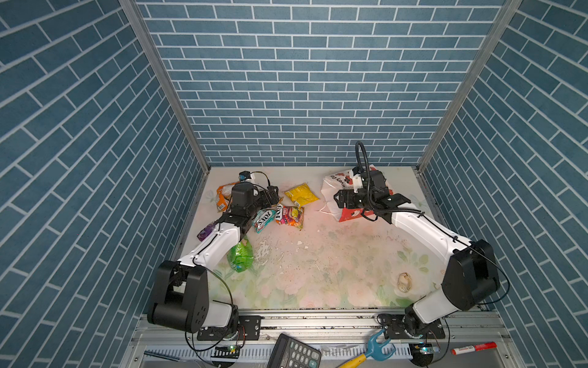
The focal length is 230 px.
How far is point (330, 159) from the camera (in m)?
1.251
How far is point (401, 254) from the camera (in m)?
0.927
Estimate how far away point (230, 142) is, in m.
1.162
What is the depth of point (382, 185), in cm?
67.2
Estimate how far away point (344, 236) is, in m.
0.982
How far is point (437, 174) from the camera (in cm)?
114.6
